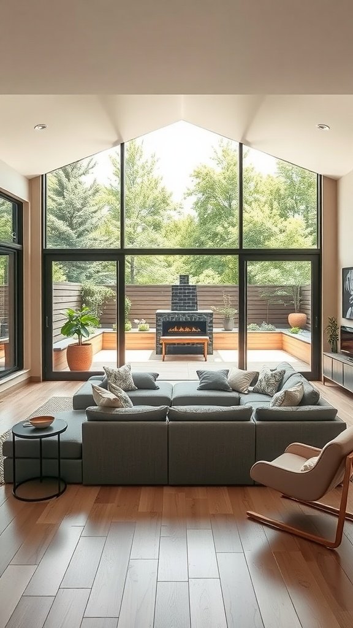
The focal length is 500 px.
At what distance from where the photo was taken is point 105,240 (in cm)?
874

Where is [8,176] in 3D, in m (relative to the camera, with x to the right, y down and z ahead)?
(-2.56, -2.10, 7.55)

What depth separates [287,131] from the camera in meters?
7.05

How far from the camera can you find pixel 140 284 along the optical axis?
9133 mm

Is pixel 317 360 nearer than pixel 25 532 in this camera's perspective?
No

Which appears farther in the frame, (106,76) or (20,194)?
(20,194)

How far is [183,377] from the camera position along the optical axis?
28.3 ft

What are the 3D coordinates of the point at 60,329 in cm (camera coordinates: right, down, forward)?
(-203, 26, 871)

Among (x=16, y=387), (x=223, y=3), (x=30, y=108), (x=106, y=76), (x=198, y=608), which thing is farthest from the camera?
(x=16, y=387)

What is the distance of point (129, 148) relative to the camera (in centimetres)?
874

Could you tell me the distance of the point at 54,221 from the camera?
28.7ft

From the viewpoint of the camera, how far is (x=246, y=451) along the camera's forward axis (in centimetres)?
412

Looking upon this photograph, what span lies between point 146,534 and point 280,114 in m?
5.39

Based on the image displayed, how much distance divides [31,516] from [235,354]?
5.94m

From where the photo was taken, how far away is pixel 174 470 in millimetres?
4117

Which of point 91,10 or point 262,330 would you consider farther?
point 262,330

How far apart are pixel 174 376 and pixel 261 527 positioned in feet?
17.5

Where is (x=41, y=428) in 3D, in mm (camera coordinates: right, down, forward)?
(-1090, 926, 4016)

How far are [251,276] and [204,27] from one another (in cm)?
570

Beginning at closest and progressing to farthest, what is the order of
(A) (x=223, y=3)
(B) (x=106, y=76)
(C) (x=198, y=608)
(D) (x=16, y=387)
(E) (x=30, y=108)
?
(C) (x=198, y=608) → (A) (x=223, y=3) → (B) (x=106, y=76) → (E) (x=30, y=108) → (D) (x=16, y=387)

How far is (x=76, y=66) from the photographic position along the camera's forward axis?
3922mm

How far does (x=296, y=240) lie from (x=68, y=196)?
4.09 metres

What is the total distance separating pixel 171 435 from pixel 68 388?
4282mm
